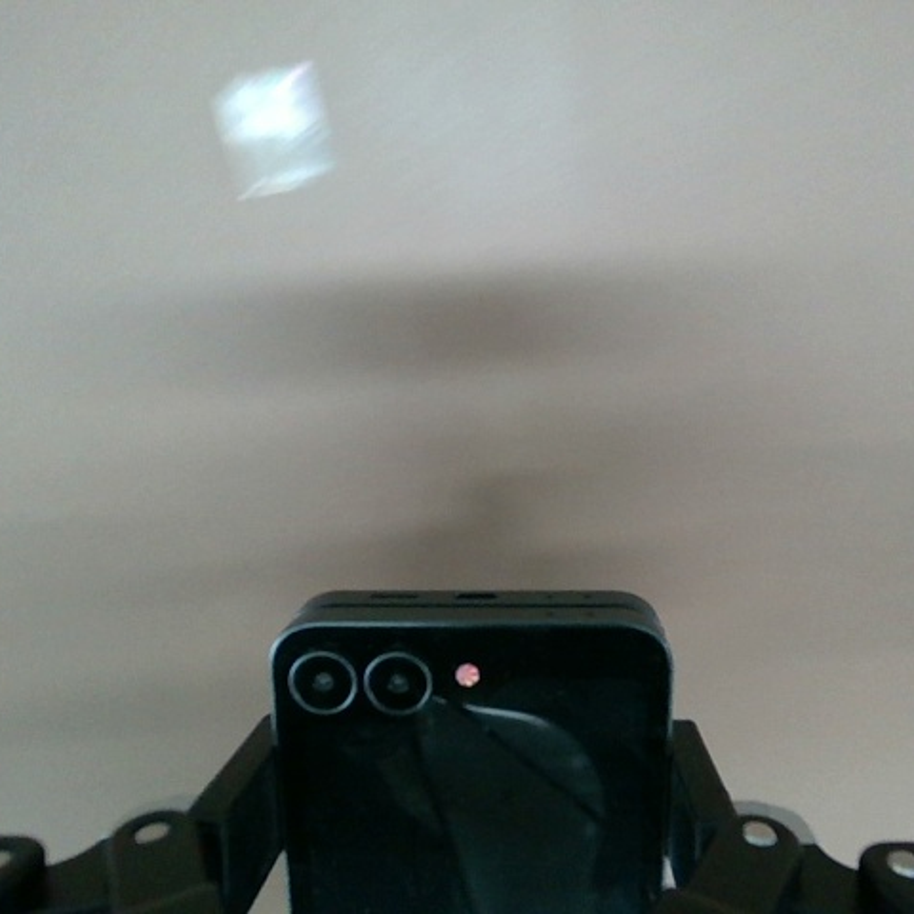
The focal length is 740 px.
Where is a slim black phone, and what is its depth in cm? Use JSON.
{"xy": [471, 741], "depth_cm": 13.2}
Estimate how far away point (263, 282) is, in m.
0.232
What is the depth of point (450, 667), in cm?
13.0
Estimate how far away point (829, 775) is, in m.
0.319
